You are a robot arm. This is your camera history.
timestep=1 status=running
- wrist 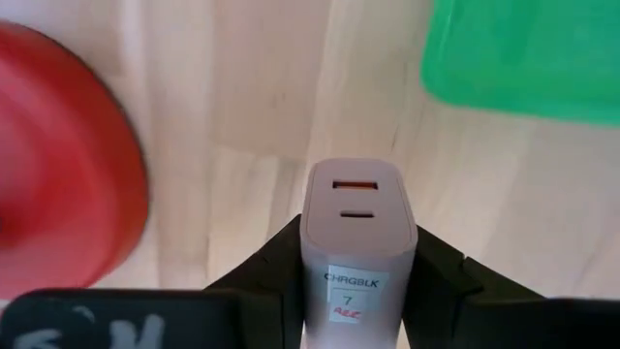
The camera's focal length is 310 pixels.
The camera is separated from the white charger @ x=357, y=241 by 7.0 cm.
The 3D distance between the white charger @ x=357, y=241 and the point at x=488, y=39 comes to 10.3 cm.
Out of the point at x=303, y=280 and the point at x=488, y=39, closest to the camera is the point at x=303, y=280.
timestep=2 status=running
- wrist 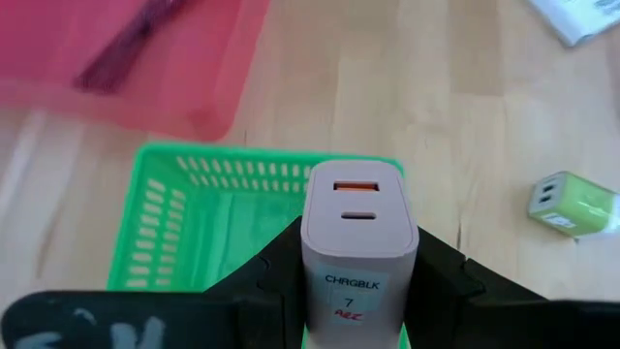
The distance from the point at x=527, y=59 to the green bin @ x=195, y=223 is 30.9 cm.
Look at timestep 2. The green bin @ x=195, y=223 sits 22.0 cm from the camera.
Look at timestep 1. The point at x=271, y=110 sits 13.9 cm from the camera.
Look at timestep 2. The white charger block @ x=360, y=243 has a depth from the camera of 7.0 cm.
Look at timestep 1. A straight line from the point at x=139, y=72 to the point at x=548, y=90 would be 17.4 cm long.
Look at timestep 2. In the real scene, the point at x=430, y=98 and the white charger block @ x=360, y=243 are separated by 22.2 cm, point to point.
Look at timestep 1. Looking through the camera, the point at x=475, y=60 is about 12.4 cm away.
